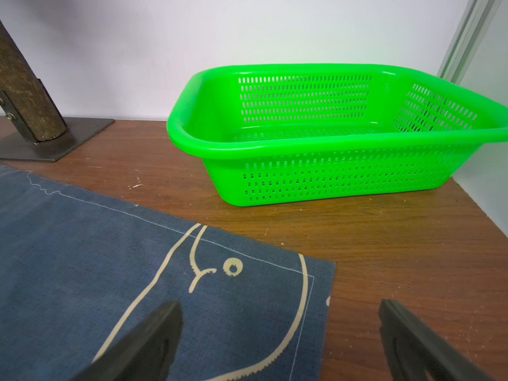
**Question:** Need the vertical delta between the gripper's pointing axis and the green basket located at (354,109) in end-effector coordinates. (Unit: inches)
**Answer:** 1.3 inches up

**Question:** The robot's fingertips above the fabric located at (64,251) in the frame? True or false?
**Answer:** False

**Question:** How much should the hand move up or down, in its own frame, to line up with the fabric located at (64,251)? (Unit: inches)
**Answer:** 2.4 inches down

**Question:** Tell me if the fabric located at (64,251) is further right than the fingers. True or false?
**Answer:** False

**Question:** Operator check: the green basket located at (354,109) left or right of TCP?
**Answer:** Right

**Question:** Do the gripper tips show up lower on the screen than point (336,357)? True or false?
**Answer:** False

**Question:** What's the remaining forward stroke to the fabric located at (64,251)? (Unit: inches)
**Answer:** 4.1 inches

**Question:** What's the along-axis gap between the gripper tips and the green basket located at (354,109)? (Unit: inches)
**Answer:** 14.8 inches

